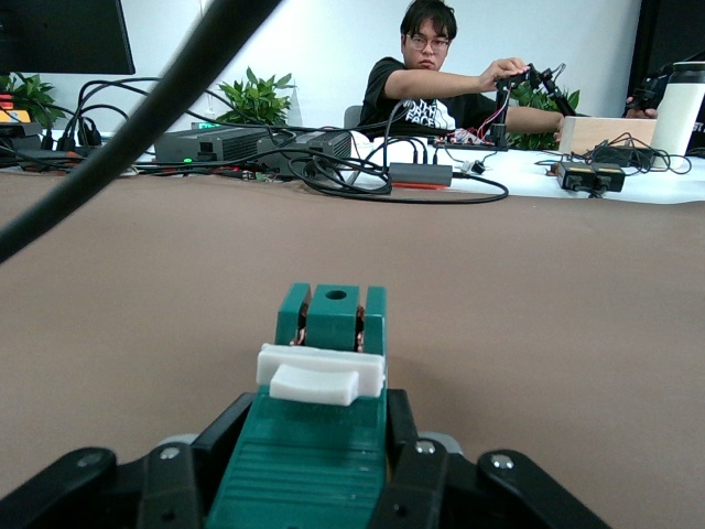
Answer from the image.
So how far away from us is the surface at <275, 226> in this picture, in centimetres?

42.3 centimetres from the camera.

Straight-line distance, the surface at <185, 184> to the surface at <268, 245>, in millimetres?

Just about 282 millimetres.

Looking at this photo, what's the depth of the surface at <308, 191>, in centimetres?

57.4 centimetres.

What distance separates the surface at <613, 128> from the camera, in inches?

It's roughly 42.4 inches from the lens.

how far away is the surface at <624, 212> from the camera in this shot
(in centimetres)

51.7 centimetres, roughly.

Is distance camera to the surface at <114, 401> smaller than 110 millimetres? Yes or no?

No.

